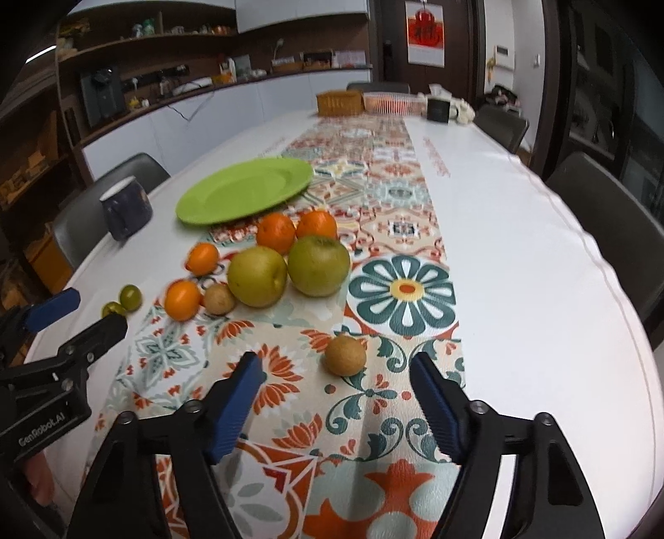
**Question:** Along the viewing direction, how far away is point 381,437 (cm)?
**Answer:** Approximately 13.4 centimetres.

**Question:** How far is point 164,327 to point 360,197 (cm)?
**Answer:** Approximately 28.1 centimetres.

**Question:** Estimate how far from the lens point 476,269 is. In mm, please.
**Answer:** Approximately 225 millimetres.

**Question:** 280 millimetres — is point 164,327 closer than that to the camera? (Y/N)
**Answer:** Y.

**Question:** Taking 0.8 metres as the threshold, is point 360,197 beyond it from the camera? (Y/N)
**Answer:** N.

